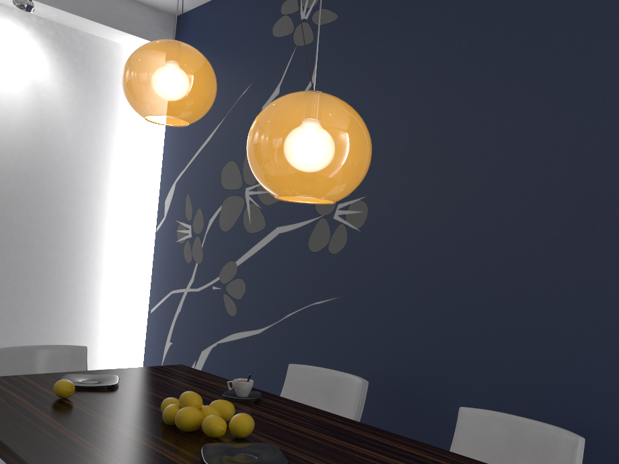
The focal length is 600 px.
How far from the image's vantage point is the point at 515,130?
2.91 m

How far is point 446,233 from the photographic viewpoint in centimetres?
314

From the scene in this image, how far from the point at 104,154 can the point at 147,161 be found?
1.38ft

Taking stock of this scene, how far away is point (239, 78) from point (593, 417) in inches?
133

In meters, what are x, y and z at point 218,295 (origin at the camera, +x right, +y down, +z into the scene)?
(-0.69, 0.48, 4.55)

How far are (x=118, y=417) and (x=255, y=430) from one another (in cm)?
46

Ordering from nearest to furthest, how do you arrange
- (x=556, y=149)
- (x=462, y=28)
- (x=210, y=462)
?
(x=210, y=462)
(x=556, y=149)
(x=462, y=28)

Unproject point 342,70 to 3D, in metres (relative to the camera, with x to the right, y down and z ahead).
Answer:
(0.21, -1.03, 3.81)

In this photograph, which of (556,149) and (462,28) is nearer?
(556,149)

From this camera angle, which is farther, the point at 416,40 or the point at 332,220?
the point at 332,220

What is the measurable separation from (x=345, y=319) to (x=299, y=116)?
87.1 inches

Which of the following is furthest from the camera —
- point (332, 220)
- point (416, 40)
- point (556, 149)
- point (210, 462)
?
point (332, 220)

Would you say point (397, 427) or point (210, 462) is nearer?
point (210, 462)

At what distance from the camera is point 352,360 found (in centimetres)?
352

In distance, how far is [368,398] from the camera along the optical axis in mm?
3404

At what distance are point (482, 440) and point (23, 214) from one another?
158 inches

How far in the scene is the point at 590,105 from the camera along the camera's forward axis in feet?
8.71

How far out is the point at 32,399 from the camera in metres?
2.15

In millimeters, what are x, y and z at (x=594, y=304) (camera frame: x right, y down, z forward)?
(1228, 312, 2561)

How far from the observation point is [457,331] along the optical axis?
3.03 meters

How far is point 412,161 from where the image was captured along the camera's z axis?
3339 mm

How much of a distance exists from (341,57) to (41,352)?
8.17ft

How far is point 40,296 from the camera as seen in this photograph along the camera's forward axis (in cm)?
495
